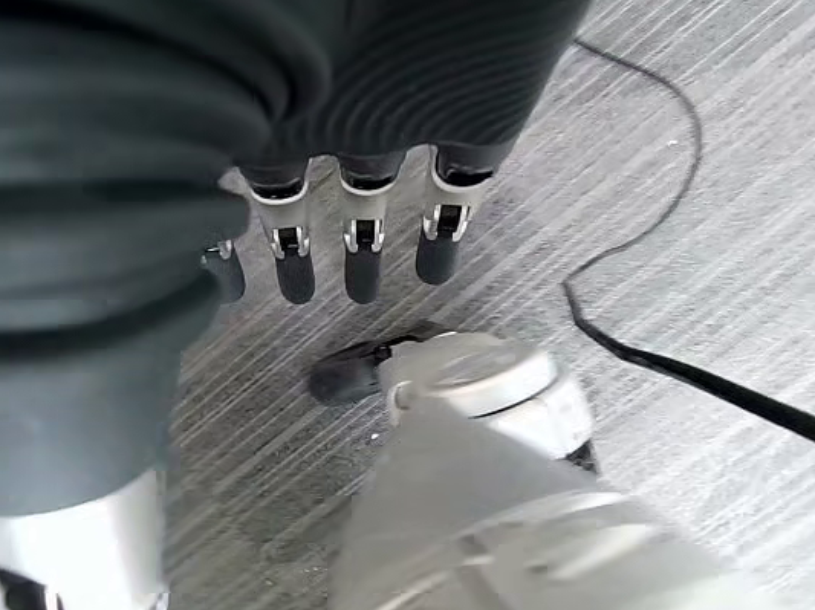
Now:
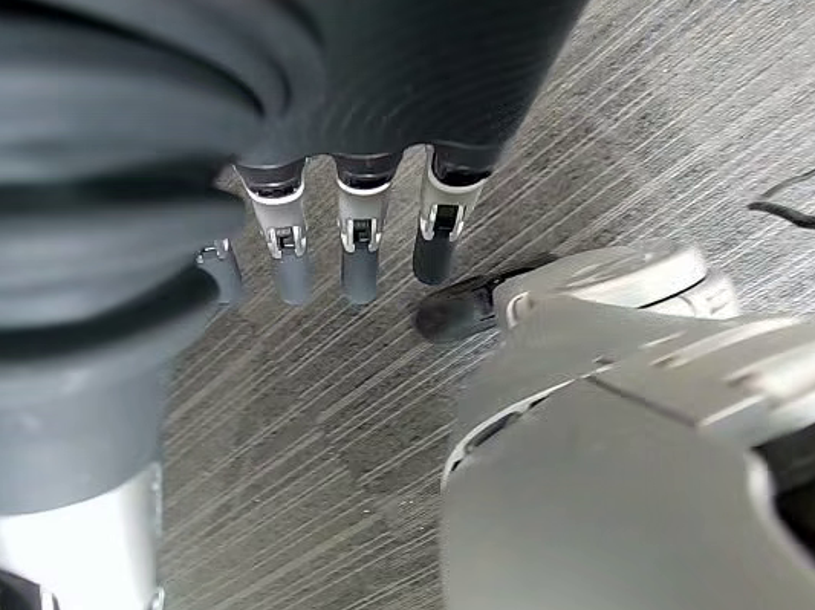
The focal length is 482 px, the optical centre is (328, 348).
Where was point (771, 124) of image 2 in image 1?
[600, 209]
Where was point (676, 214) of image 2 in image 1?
[530, 286]
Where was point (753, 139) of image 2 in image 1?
[586, 222]
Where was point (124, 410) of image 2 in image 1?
on the gripper
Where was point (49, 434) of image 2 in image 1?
on the gripper
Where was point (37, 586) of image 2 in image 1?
on the gripper
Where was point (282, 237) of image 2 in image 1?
on the gripper
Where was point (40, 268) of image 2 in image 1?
on the gripper
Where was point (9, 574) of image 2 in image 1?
on the gripper
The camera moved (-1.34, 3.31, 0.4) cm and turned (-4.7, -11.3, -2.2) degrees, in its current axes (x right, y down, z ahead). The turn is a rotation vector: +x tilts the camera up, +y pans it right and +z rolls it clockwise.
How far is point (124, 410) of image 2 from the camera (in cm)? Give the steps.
In image 1: it moves with the camera, so can't triangulate
Estimated depth ≈ 5.4 cm
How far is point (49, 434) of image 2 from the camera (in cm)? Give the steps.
In image 1: it moves with the camera, so can't triangulate
Estimated depth ≈ 4.9 cm
